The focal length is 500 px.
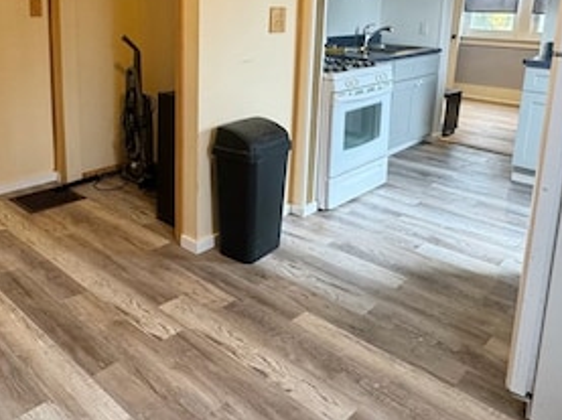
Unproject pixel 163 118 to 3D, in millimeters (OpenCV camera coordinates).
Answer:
(-772, -598, 3064)

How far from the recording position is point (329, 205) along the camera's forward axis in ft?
11.9

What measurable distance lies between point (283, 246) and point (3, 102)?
2.22 m

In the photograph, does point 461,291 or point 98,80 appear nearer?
point 461,291

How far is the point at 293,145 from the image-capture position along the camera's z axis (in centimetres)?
337

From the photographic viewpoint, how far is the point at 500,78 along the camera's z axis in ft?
23.5

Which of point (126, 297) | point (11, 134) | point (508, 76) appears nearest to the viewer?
point (126, 297)

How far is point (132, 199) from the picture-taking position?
3574mm

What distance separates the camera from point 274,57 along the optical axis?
2.99m

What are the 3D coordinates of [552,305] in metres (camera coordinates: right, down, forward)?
(0.86, 0.27, 1.88)

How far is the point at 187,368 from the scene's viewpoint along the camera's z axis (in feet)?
6.94

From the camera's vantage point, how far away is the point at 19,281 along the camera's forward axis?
2520 millimetres

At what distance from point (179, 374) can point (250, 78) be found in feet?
5.33

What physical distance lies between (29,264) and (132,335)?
862mm

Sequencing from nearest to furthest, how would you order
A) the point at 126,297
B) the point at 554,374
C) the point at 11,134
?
the point at 554,374, the point at 126,297, the point at 11,134

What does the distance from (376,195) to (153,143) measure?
175 cm

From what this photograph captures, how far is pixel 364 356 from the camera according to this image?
2.30 metres

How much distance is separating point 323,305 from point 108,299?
104 cm

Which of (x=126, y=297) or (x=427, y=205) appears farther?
(x=427, y=205)

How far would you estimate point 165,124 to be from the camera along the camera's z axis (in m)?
3.05

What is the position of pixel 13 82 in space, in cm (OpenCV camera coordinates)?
(-197, -92, 328)

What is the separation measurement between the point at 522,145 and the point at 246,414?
11.2ft

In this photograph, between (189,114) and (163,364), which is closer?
(163,364)
